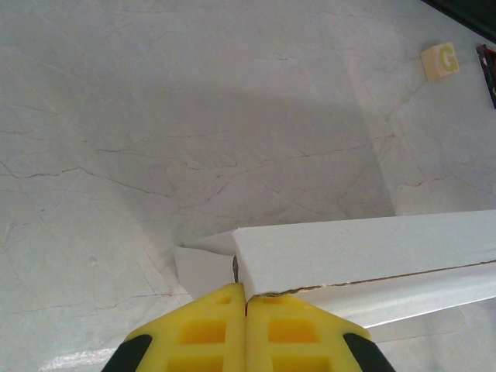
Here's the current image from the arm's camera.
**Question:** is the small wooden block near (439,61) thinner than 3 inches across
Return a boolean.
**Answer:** true

